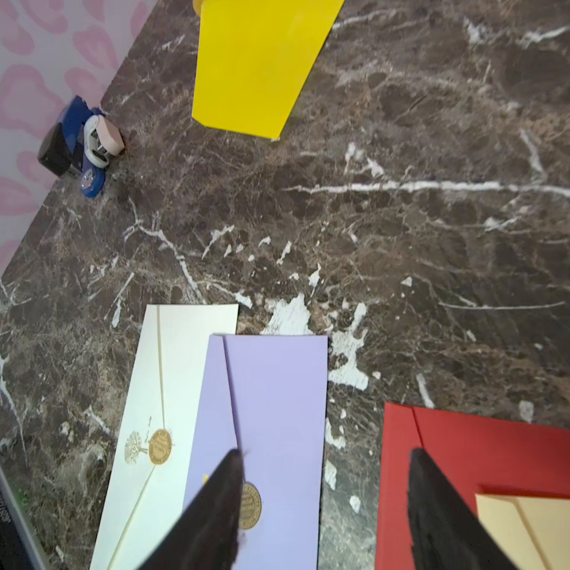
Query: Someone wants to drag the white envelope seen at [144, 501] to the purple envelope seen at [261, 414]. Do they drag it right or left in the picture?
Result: right
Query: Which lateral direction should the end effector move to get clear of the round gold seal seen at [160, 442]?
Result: right
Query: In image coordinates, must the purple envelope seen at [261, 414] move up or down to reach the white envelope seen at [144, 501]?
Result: down
